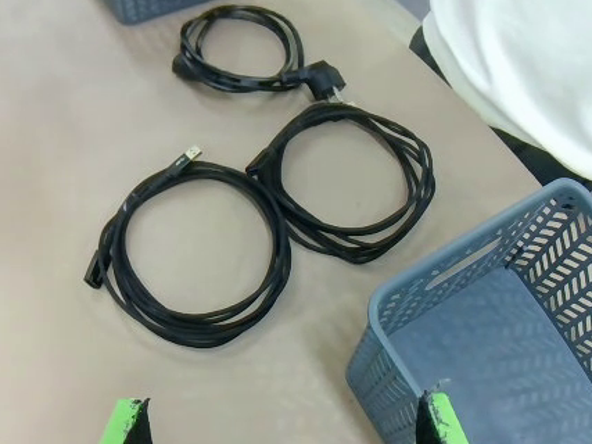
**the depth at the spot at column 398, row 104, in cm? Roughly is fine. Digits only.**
55

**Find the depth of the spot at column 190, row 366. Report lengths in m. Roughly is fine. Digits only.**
0.38

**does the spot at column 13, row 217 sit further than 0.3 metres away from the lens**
Yes

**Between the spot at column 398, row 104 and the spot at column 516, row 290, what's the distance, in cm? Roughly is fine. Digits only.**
24

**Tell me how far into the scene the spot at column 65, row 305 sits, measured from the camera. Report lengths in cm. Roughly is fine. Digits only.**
39

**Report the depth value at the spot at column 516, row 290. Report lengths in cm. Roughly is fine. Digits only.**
44

